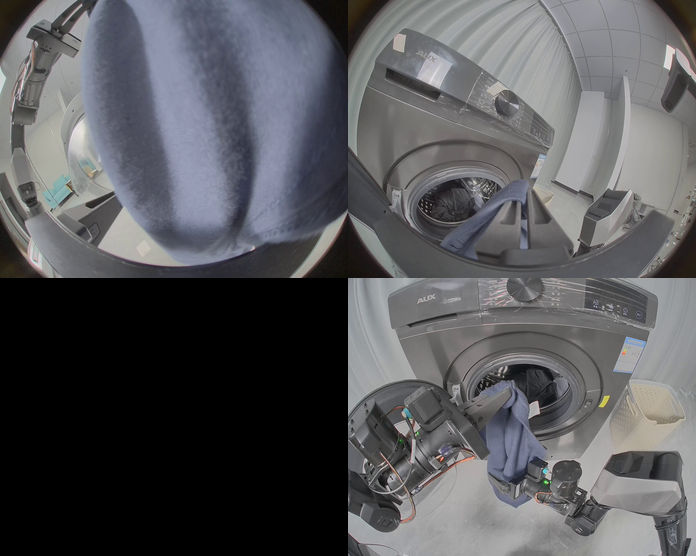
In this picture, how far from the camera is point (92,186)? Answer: I'd say 254 millimeters.
